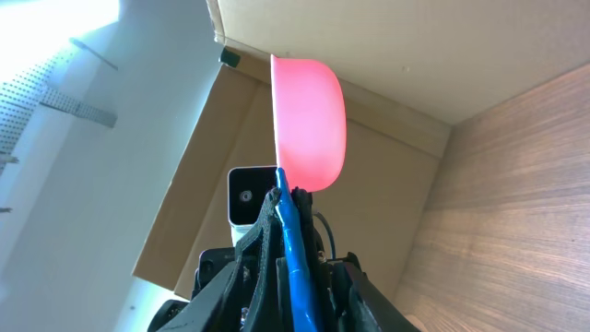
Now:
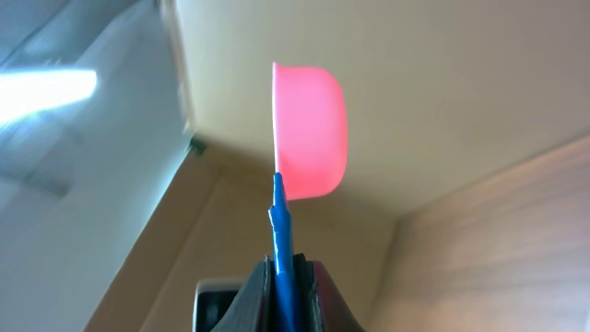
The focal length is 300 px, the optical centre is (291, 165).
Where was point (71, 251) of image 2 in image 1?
[128, 174]
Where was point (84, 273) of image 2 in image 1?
[142, 193]
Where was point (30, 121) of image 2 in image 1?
[67, 51]
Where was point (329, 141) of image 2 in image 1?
moved
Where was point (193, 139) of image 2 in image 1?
[225, 49]
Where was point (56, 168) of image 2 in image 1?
[100, 98]
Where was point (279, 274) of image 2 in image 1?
on the gripper
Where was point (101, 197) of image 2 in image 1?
[146, 124]
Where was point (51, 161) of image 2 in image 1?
[94, 92]
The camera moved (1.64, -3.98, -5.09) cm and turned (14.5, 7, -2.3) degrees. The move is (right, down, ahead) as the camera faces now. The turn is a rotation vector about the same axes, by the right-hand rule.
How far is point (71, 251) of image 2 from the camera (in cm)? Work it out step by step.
Match in image 1: (128, 174)
Lens distortion: small
Corrected for the turn = (128, 174) rotated by (-14.5, -7, 2.3) degrees = (67, 248)
Shift in x = 67 - 71 = -4 px, too small to triangulate
Estimated depth ≈ 201.1 cm
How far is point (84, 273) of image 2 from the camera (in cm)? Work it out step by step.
Match in image 1: (142, 193)
Lens distortion: small
Corrected for the turn = (142, 193) rotated by (-14.5, -7, 2.3) degrees = (79, 271)
Shift in x = 79 - 84 = -5 px, too small to triangulate
Estimated depth ≈ 197.9 cm
